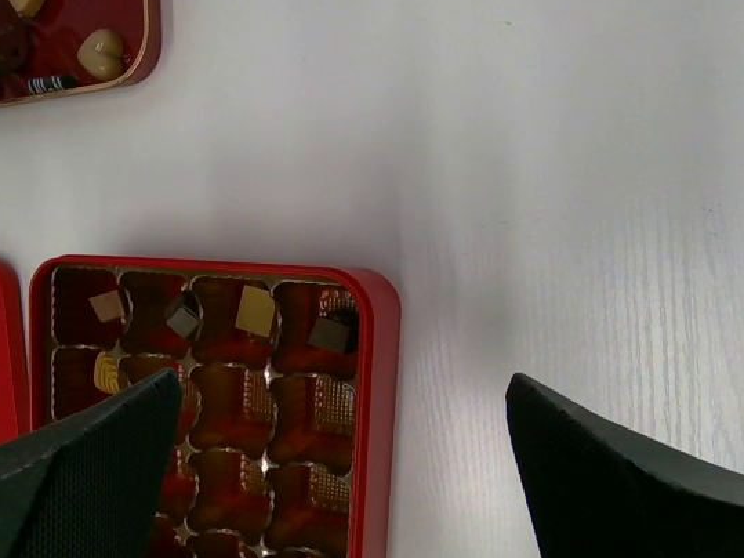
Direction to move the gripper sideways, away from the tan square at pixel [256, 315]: right.
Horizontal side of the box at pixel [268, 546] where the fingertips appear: right
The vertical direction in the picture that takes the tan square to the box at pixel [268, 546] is down.
